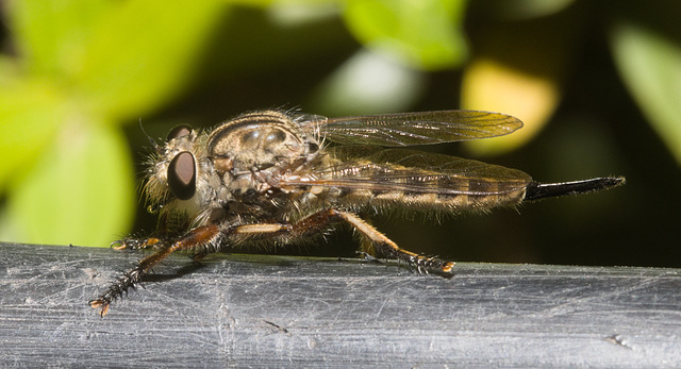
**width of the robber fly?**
The width of the robber fly is 0.2 inches.

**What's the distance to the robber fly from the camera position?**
The robber fly is at a depth of 2.1 inches.

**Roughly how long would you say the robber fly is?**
In real life, the robber fly is about 1.0 inches long.

